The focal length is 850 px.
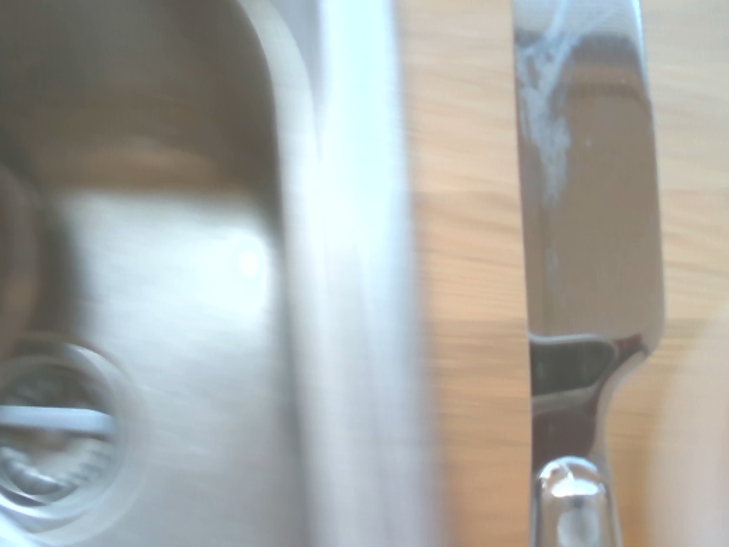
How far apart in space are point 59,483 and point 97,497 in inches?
1.03

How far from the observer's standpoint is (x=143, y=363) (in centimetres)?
49.7

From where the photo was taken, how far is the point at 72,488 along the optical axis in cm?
49.4

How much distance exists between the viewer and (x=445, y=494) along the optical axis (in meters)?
0.319

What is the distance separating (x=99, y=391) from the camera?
498mm

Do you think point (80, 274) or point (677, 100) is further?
point (80, 274)

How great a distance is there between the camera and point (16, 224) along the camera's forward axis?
50.1cm

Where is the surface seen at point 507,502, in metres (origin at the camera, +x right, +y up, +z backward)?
(0.054, -0.086, -0.318)

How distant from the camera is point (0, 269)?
1.630ft

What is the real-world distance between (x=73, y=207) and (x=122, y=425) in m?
0.131

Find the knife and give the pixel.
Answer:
(590, 214)

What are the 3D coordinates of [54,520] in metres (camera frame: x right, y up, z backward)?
(-0.177, -0.141, -0.487)

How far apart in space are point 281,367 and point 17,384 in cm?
15.8

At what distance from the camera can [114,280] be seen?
0.502 m

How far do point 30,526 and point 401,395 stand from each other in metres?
0.278

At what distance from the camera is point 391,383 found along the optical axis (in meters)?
0.327

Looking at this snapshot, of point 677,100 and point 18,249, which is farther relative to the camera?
point 18,249
